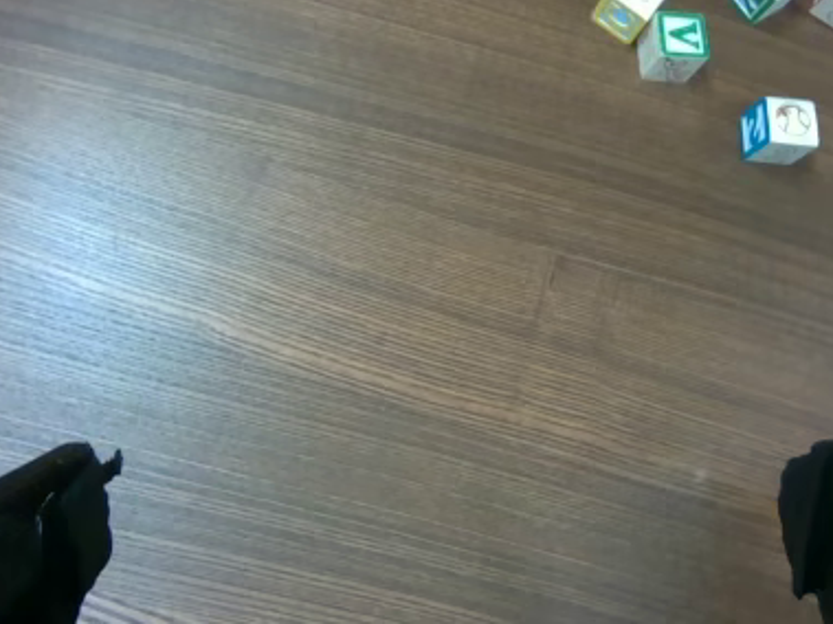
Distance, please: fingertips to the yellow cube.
0.380 m

